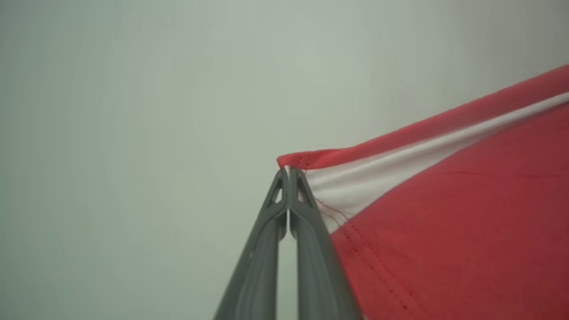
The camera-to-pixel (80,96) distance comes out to 424 millimeters.
